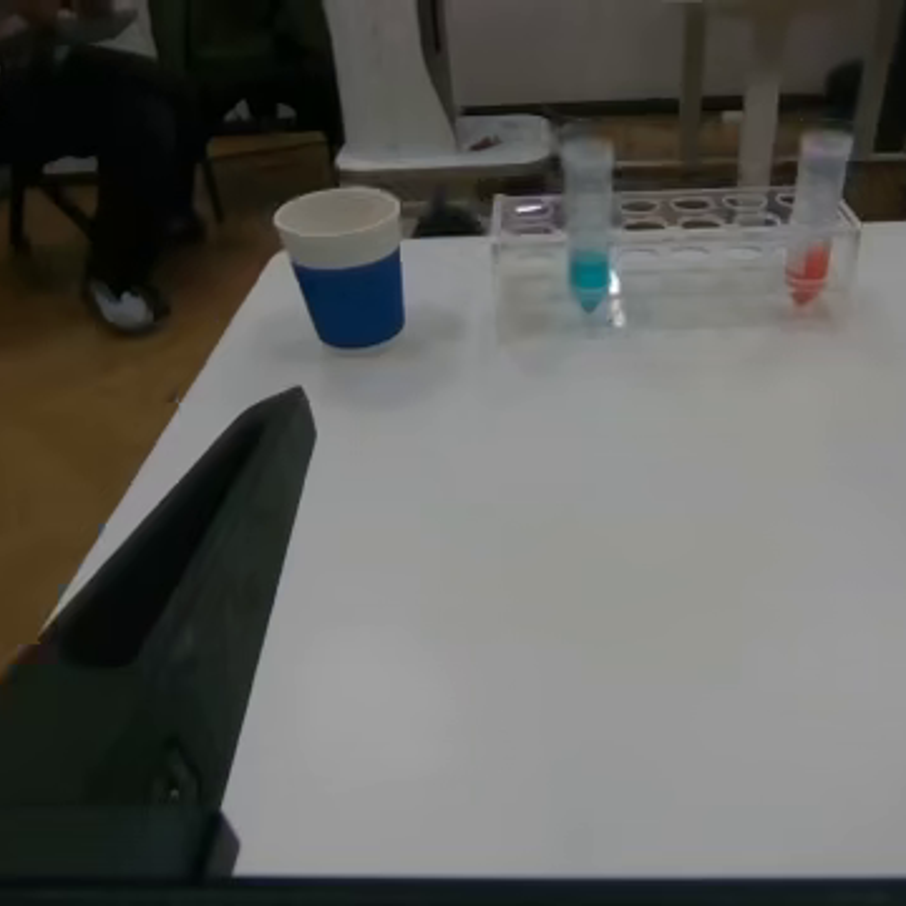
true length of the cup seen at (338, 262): 0.103 metres.
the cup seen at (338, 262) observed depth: 0.490 metres.
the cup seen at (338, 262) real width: 0.062 metres.
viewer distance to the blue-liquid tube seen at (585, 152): 0.505 metres.
